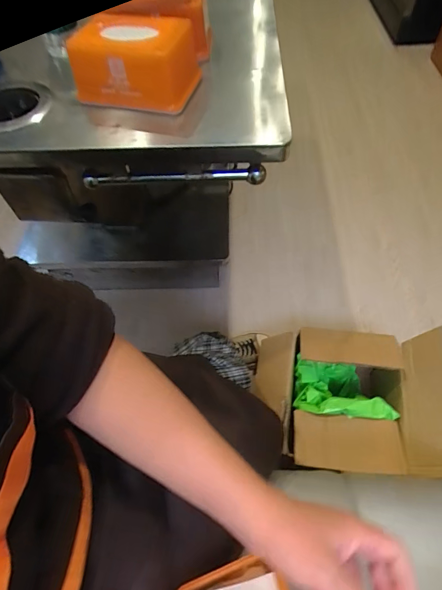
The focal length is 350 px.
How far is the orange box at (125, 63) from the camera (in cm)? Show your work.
Endpoints: (69, 64), (199, 64)
Physical span ≈ 17.2 cm
Span in pixels = 199 - 69 = 130 px
Depth = focal length * physical span / span in pixels = 350 * 17.2 / 130 = 46.3 cm
